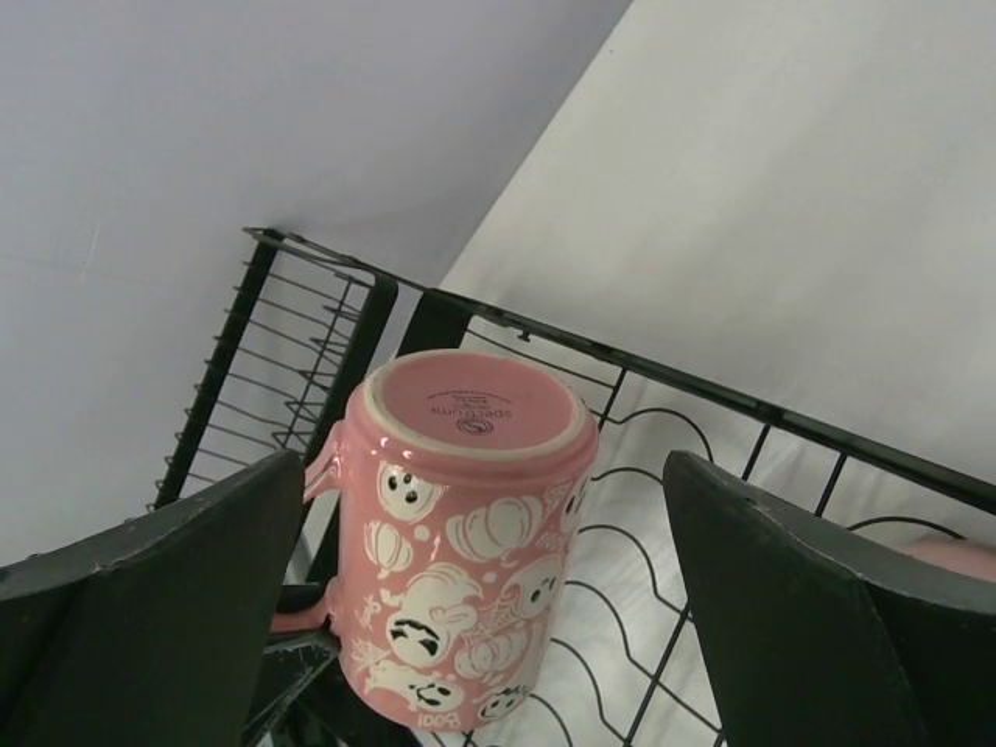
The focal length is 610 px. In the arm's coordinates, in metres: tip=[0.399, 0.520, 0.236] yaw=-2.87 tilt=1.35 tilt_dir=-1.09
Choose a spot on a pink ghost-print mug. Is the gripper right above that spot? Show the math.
Pink ghost-print mug: at (458, 458)
Going straight down, the gripper lands at: (774, 544)
Error right in the image ≈ -0.021 m
Error up in the image ≈ 0.007 m
Image right, in the arm's axes = (cos(yaw), sin(yaw)) = (cos(-2.87), sin(-2.87)) = (-0.963, -0.268)
Image up, in the arm's axes = (-sin(yaw), cos(yaw)) = (0.268, -0.963)
Move = error right · image right + error up · image up = -0.021 · (-0.963, -0.268) + 0.007 · (0.268, -0.963) = (0.022, -0.001) m
New position = tip + move = (0.399, 0.520) + (0.022, -0.001) = (0.421, 0.519) m
Length of the move = √(0.022² + (-0.001)²) = 0.022 m
Lined up (within 0.02 m)? 0.022 ≥ 0.02, so no
